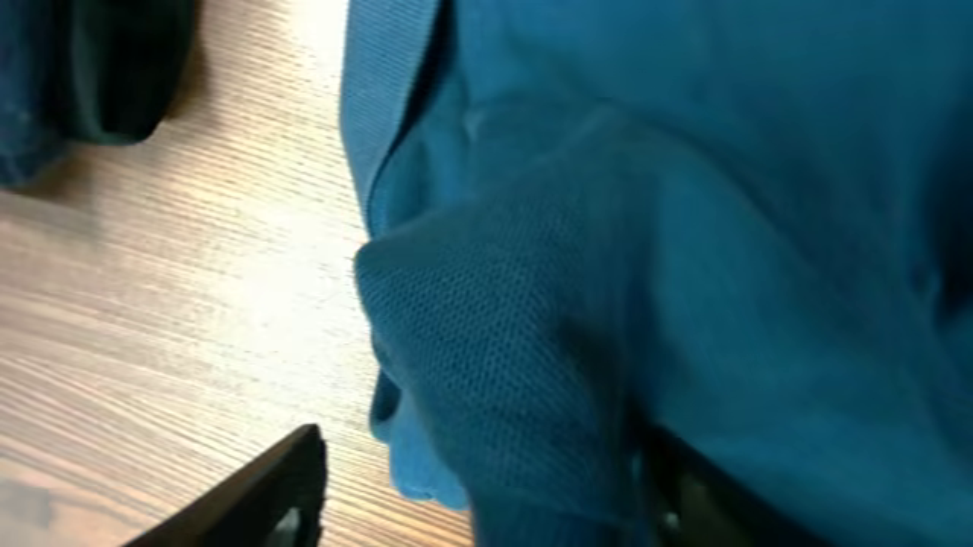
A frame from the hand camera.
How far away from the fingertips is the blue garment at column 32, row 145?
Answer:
It measures 18.1cm.
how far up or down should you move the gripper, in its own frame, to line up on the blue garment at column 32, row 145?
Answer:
Move 4.0cm up.
